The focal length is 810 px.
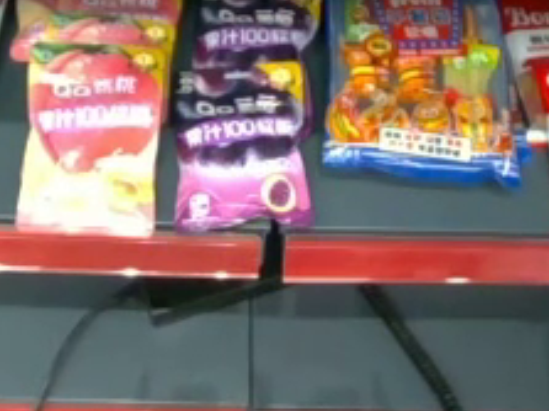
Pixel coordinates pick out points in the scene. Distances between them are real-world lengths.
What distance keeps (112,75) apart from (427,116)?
0.26m

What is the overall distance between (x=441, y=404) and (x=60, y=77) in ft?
2.03

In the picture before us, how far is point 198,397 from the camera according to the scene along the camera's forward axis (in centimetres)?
97.7

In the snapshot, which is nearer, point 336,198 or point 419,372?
point 336,198

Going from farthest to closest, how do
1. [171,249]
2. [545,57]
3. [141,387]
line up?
[141,387] → [545,57] → [171,249]

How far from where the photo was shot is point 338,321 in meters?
1.04

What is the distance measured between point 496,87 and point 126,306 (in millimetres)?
544

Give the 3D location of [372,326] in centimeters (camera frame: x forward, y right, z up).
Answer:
(104.3, 12.6, -15.6)

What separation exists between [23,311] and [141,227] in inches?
17.21

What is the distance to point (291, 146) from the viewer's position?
66.3 centimetres

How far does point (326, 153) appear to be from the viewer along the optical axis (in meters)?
0.65

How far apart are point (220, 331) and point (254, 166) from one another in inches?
16.43

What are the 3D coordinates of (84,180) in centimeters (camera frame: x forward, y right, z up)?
(63.4, -15.1, 1.9)

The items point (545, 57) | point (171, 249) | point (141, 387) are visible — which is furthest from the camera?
point (141, 387)

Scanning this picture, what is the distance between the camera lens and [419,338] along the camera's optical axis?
1033 millimetres

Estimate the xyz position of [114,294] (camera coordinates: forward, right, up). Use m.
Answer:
(1.017, -0.205, -0.114)

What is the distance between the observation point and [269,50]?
2.326 ft

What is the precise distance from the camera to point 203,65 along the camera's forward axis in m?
0.70

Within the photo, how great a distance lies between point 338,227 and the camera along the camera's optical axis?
64.7 centimetres

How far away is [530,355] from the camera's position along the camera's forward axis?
1037mm

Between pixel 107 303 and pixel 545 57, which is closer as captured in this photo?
pixel 545 57

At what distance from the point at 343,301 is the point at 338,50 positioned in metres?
0.45

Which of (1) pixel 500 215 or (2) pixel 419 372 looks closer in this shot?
(1) pixel 500 215
